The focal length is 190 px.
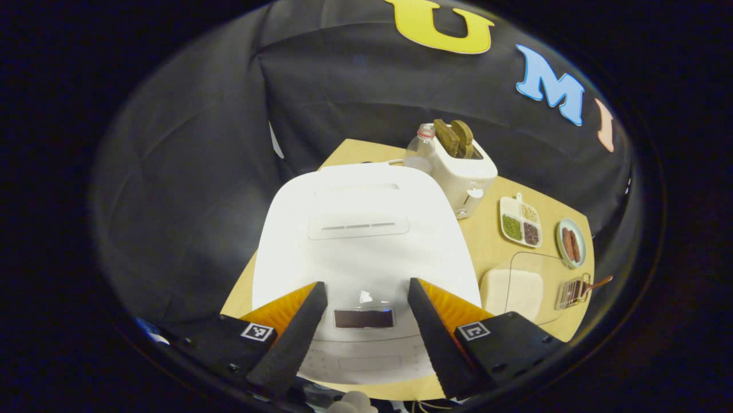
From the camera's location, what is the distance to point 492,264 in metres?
0.34

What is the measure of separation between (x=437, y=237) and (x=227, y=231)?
825mm

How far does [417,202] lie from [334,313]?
0.18m

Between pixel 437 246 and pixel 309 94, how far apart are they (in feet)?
2.37

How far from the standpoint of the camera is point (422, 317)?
0.11 meters

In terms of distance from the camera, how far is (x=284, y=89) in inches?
21.02

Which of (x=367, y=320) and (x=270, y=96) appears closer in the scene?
(x=367, y=320)

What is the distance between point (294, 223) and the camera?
22.2 cm

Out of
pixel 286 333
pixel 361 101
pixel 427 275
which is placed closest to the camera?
pixel 286 333

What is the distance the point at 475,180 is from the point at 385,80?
0.47m

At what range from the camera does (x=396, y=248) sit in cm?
19.6

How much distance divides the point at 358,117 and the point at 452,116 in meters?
0.35

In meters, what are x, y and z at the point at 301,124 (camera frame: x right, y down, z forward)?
(-0.287, -0.421, 0.687)

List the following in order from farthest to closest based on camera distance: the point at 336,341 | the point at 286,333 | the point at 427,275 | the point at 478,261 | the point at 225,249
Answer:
the point at 225,249 → the point at 478,261 → the point at 427,275 → the point at 336,341 → the point at 286,333

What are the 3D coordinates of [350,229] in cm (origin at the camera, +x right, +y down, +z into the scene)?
(-1.9, 2.8, 21.5)

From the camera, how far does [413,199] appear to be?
0.24 m

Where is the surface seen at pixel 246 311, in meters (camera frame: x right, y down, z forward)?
(-0.261, 0.253, 0.271)

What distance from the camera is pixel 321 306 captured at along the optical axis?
138 mm

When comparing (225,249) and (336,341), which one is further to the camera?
(225,249)

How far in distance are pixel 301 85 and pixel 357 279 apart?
0.75 m

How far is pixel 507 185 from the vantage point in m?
0.51

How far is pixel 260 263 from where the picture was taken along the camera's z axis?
0.592 ft

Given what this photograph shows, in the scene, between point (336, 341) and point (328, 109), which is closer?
point (336, 341)
